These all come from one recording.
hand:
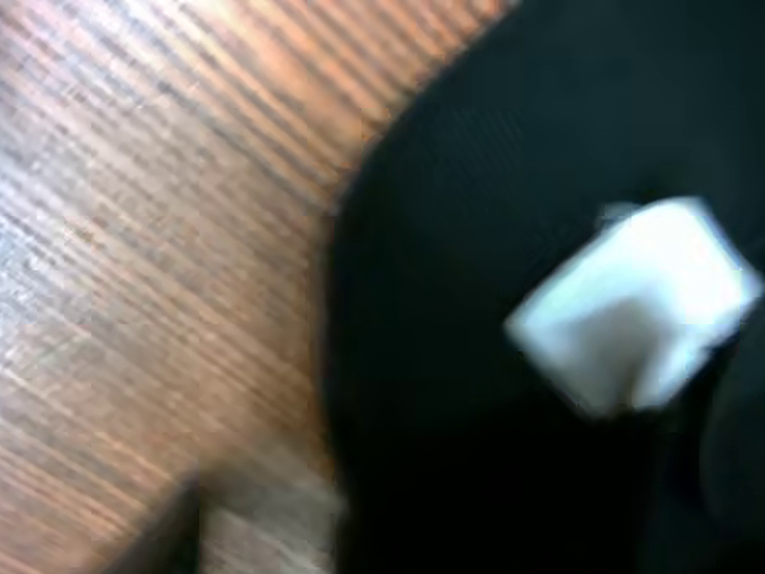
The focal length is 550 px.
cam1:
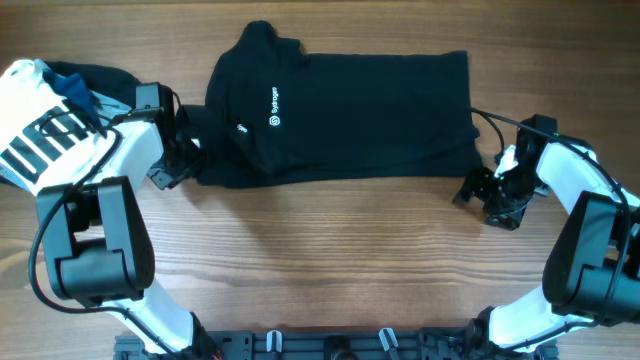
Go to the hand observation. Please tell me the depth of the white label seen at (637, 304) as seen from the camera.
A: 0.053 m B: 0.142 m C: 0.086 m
C: 0.086 m
